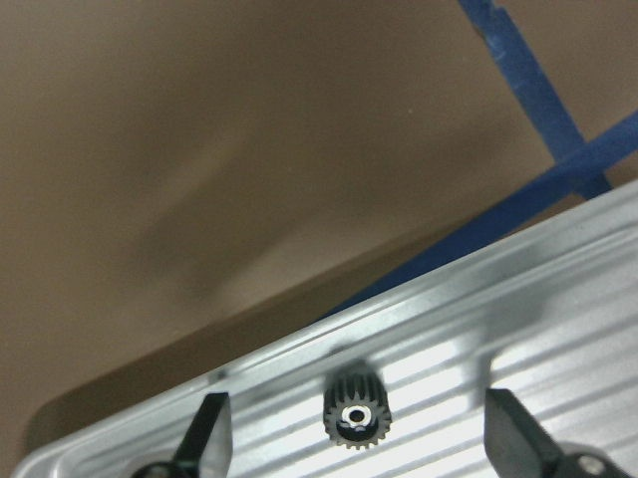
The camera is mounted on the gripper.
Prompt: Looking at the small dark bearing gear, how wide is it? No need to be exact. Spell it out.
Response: Two centimetres.

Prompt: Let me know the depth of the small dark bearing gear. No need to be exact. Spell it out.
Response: Fifteen centimetres.

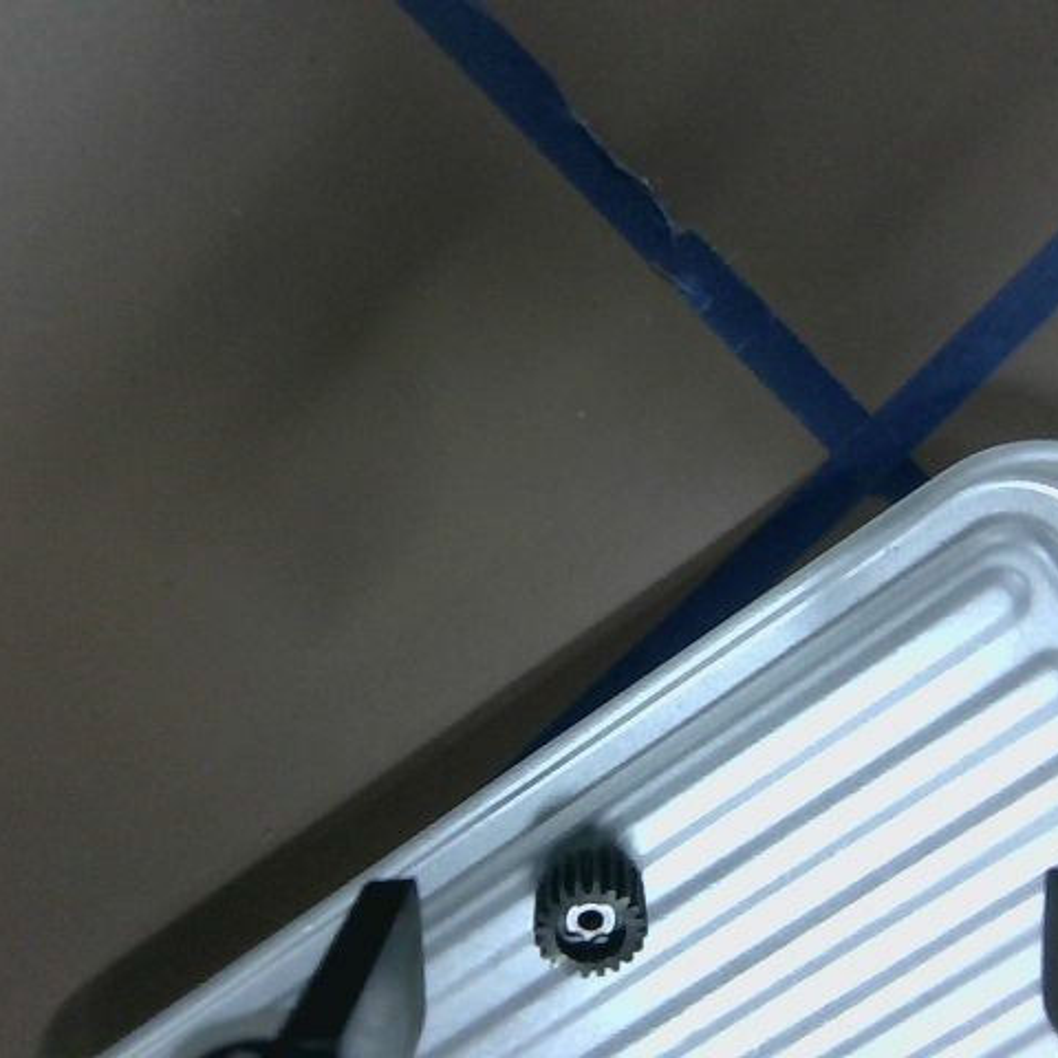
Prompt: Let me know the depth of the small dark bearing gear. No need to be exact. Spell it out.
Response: Twenty centimetres.

